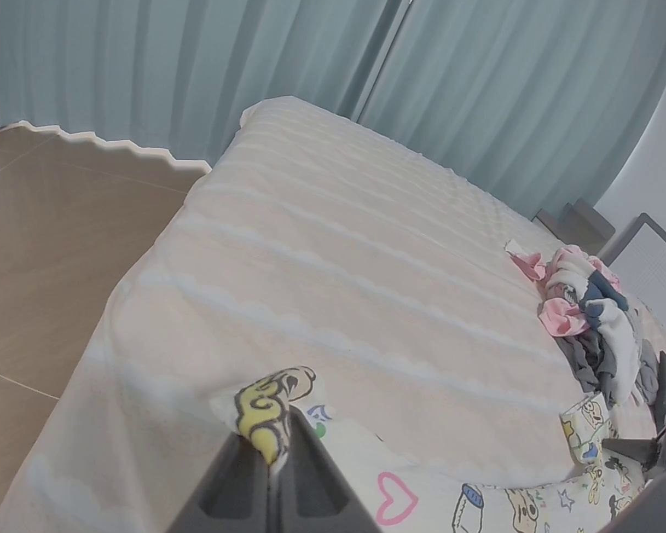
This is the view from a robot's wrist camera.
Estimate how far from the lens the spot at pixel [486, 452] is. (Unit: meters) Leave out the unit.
0.189
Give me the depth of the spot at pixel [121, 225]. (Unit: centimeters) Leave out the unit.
68.8
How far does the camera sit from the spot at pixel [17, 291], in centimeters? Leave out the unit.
39.7
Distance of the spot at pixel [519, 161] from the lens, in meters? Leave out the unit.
1.268
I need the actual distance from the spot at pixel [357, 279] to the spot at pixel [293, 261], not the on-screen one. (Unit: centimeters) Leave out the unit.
6.4
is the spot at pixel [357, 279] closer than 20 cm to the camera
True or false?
False.
